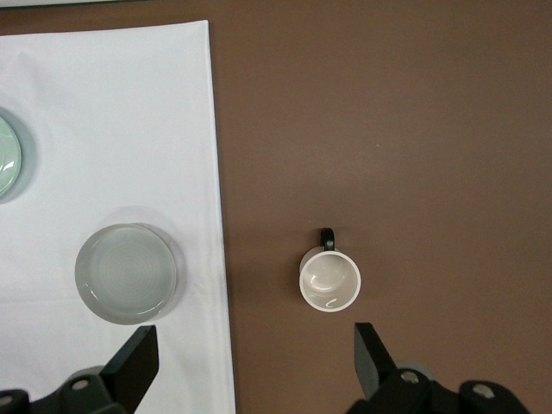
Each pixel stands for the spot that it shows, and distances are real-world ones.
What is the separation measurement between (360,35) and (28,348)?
829mm

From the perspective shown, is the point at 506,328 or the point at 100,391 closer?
the point at 100,391

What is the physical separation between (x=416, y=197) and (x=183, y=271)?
0.434 meters

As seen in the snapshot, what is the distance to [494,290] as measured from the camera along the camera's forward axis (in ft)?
1.923

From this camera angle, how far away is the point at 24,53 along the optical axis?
0.591 metres

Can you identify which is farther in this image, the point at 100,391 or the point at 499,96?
the point at 499,96

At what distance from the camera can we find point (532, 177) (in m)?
0.573

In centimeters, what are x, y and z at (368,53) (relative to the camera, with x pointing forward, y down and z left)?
(57.1, -26.6, -15.6)

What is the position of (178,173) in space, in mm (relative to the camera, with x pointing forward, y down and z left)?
(594, -62, 177)

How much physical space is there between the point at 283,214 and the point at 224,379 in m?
0.325

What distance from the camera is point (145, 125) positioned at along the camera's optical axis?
59.1 cm

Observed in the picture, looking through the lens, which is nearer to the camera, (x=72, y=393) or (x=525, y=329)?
(x=72, y=393)

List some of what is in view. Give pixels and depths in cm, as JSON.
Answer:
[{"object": "empty gray plate", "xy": [126, 272], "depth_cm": 60.2}, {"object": "white mug", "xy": [328, 279], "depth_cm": 59.0}]

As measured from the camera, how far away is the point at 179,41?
0.581 m

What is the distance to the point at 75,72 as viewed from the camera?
0.590m

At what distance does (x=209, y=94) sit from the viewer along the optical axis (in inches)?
23.01

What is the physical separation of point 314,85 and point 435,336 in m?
0.495

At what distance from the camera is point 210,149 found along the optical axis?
1.935 ft
